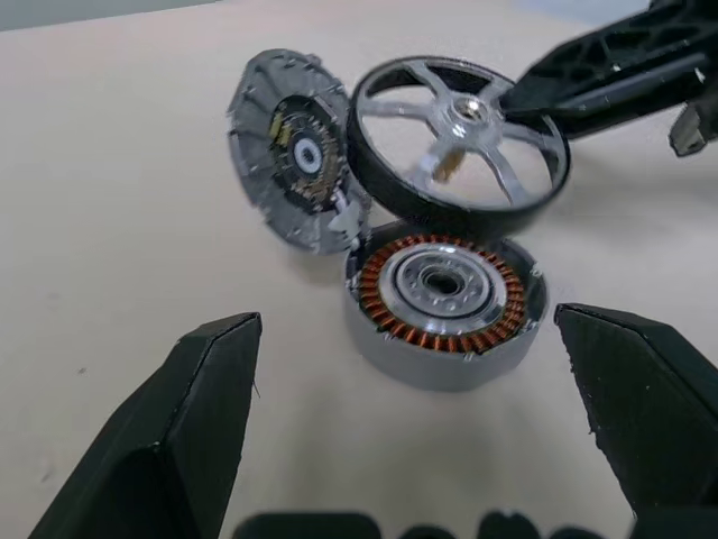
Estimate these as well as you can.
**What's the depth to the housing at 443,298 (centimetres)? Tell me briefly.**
It's about 17.9 centimetres away.

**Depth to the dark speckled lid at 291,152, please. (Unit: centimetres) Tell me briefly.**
17.8 centimetres or so.

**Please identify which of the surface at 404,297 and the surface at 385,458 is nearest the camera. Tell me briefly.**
The surface at 385,458 is closer.

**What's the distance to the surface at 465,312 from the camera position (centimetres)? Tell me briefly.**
It's 17.4 centimetres away.

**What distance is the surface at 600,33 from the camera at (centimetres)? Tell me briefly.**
Roughly 13.3 centimetres from the viewpoint.

